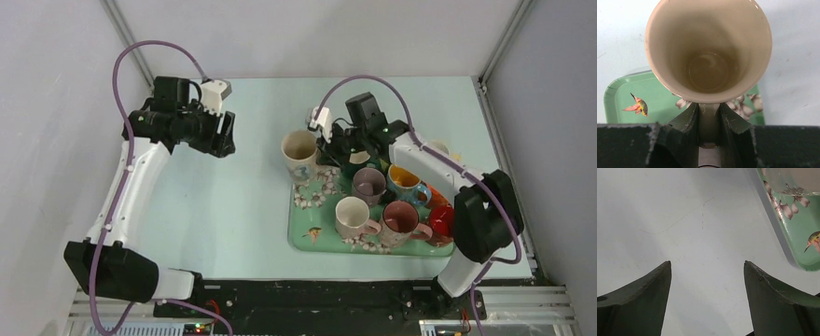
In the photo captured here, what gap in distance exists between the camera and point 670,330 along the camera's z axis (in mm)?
409

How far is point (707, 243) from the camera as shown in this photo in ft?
1.239

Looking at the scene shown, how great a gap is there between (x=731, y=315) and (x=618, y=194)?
0.352 meters

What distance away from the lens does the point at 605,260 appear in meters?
0.370

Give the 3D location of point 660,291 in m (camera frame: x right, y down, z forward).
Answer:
(-0.032, 0.026, 0.120)

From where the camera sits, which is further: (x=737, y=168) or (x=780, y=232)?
(x=780, y=232)

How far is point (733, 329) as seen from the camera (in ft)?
1.380

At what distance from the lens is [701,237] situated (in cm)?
37.5

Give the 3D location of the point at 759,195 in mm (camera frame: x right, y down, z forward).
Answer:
(105, -118, 366)

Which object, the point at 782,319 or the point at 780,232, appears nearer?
the point at 782,319

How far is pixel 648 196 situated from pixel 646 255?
0.391 feet

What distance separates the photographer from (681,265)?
38.3 cm

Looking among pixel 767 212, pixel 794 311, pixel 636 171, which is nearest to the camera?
pixel 794 311

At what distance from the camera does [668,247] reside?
14.71 inches

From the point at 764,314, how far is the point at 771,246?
12.41 inches

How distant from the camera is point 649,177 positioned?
1.132 ft

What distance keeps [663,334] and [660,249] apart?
195 millimetres

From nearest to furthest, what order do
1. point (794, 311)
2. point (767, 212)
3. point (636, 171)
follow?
point (794, 311)
point (636, 171)
point (767, 212)

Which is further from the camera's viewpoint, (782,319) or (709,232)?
(709,232)

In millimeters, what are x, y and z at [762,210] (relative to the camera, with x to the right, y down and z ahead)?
(116, -88, 373)

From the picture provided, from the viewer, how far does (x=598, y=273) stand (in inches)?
14.72

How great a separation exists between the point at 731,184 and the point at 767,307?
31.5cm

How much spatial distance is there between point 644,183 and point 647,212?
0.055 meters
